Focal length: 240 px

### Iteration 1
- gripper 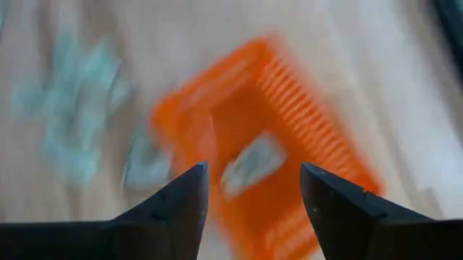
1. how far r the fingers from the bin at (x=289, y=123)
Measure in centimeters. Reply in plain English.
That's about 12.5 centimeters.

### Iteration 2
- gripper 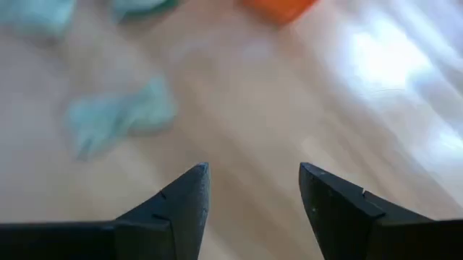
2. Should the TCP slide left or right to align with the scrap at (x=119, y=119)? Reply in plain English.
The answer is left.

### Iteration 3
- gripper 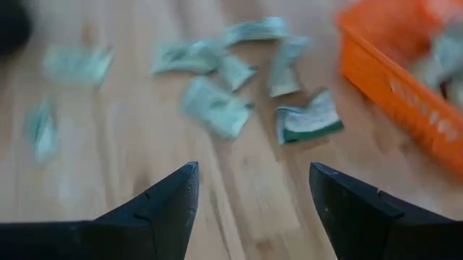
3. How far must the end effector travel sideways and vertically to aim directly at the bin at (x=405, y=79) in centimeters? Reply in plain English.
Shift it 8.7 centimeters to the right and 3.6 centimeters up.

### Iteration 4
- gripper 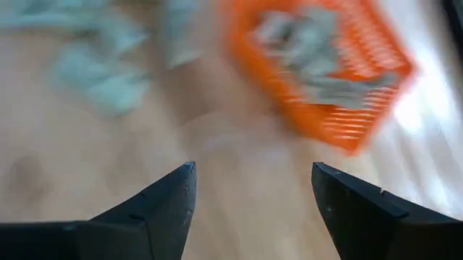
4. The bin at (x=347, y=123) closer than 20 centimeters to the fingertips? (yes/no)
yes

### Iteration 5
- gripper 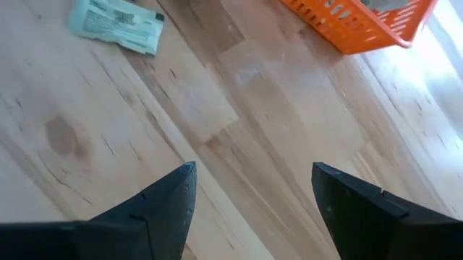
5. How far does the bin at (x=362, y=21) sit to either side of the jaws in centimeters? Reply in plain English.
It's 7.8 centimeters to the right.
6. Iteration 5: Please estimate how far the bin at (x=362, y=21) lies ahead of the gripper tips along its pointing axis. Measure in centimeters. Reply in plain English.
Close to 8.3 centimeters.
